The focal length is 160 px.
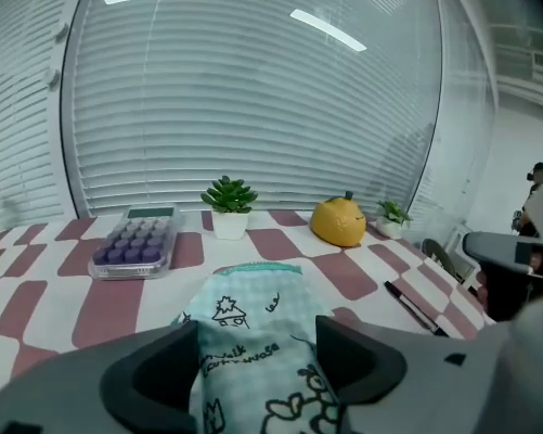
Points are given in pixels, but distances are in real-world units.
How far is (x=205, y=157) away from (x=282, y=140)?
0.159m

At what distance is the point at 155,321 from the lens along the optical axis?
102mm

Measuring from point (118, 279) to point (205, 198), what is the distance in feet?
0.463

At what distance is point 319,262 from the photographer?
0.226 m

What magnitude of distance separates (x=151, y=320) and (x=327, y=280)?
19.8cm

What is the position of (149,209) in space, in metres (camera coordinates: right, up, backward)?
(-0.196, 0.016, -0.223)

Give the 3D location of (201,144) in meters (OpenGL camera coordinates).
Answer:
(-0.127, 0.136, -0.278)

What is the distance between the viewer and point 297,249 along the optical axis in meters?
0.246

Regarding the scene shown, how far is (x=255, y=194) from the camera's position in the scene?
0.237 metres

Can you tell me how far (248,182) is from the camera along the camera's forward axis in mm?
345

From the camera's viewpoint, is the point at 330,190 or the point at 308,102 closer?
the point at 308,102

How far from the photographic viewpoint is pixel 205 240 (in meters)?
0.224

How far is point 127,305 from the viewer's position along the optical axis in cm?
10.5

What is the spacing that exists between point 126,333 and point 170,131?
11.95 inches

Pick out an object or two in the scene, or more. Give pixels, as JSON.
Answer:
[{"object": "pencil pouch", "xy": [256, 302]}]

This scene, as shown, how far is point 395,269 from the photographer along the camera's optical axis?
24.0cm

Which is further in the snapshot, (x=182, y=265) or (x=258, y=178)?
(x=258, y=178)

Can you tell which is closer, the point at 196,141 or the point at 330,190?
the point at 196,141
